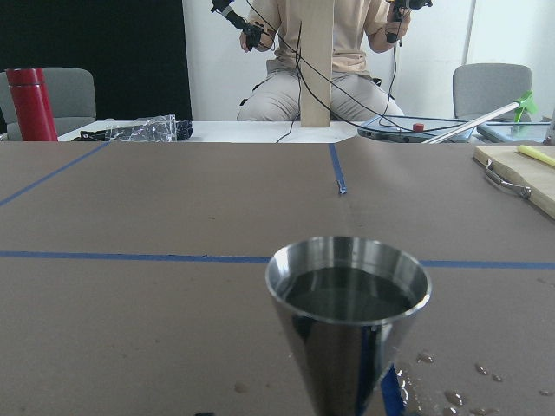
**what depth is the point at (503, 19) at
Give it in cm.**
232.7 cm

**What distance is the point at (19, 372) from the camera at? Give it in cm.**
23.7 cm

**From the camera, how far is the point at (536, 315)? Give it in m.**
0.279 m

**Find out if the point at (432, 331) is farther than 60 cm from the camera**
no

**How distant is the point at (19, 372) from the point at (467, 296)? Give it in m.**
0.302 m

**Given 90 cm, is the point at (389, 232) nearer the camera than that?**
yes

